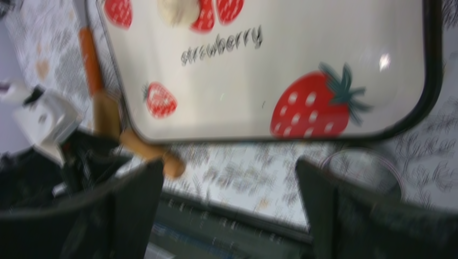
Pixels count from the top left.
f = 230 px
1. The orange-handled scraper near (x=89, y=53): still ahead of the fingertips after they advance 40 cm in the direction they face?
no
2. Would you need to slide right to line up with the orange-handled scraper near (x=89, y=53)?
no
